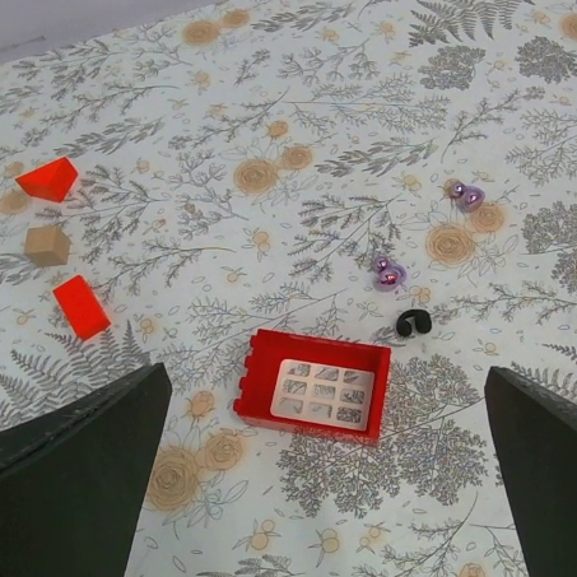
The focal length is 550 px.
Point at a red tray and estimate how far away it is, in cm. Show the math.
Position in the image: (263, 382)
Opposite edges: (245, 373), (384, 397)
Span in pixels = sqrt((384 - 245)^2 + (397 - 373)^2) = 141 px
Actual span: about 9.9 cm
Distance from the camera = focal length * actual span / span in pixels = 550 * 9.9 / 141 = 38.6 cm
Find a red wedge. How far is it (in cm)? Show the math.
Position in the image: (49, 178)
Opposite edges: (27, 194), (77, 172)
Span in pixels = sqrt((77 - 27)^2 + (194 - 172)^2) = 55 px
Actual span: about 4.7 cm
Distance from the camera = focal length * actual span / span in pixels = 550 * 4.7 / 55 = 47.0 cm
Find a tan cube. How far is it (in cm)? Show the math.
Position in the image: (46, 245)
Opposite edges: (47, 226), (47, 266)
Span in pixels = 266 - 226 = 40 px
Actual span: about 3.4 cm
Distance from the camera = focal length * actual span / span in pixels = 550 * 3.4 / 40 = 46.8 cm
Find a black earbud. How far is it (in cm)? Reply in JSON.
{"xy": [413, 322], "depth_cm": 42.1}
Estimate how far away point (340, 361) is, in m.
0.405
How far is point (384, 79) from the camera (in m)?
0.527
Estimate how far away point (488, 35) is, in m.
0.544
